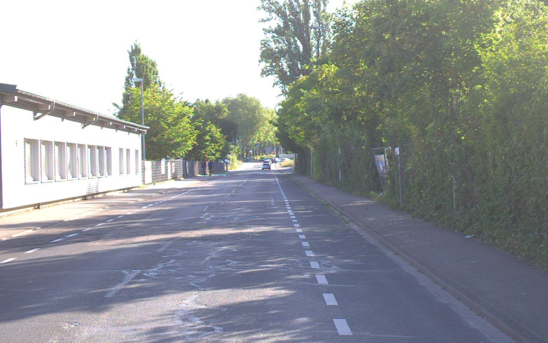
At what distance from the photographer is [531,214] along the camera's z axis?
1735 cm

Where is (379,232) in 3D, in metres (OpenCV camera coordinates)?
(2.19, 1.25, 22.66)

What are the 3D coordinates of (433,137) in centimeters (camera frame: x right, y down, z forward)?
(412, -88, 2814)

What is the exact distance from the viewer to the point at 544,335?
932 cm

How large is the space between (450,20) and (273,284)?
10277mm

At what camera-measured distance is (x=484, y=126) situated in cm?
2100

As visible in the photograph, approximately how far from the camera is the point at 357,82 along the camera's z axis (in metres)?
37.1

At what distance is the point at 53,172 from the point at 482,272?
2713cm

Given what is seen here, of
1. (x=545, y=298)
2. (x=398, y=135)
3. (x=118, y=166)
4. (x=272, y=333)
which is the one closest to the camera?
(x=272, y=333)

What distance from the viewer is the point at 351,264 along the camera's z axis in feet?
51.5

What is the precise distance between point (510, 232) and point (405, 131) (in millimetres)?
16965

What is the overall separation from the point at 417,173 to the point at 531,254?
49.7ft

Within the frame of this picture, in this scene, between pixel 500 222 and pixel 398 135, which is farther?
pixel 398 135

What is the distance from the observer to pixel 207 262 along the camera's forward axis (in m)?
15.9

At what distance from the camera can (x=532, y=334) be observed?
949 cm

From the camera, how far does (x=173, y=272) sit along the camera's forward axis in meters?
14.5

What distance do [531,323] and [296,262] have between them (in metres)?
6.18

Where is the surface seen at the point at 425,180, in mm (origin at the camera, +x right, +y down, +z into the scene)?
(4008, 226, 28813)

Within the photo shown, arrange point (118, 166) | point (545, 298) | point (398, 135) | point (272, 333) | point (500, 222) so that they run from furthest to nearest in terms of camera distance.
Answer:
point (118, 166) > point (398, 135) > point (500, 222) > point (545, 298) > point (272, 333)

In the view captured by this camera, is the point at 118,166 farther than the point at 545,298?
Yes

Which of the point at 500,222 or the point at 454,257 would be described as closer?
the point at 454,257

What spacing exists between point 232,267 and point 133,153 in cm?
4534

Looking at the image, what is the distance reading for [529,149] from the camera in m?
16.7
